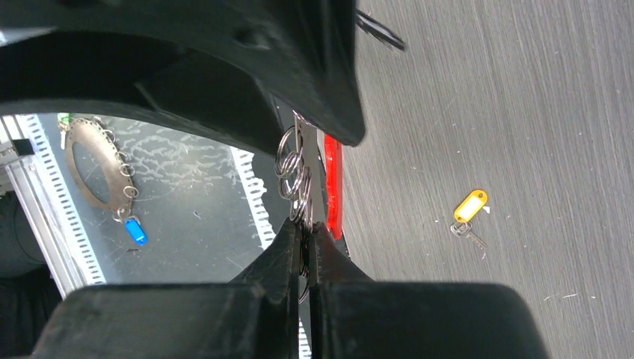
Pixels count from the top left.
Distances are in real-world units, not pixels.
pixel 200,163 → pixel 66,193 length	285 mm
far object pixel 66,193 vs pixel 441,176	Pixel 66,193
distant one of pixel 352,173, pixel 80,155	Pixel 80,155
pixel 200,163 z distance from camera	495 mm
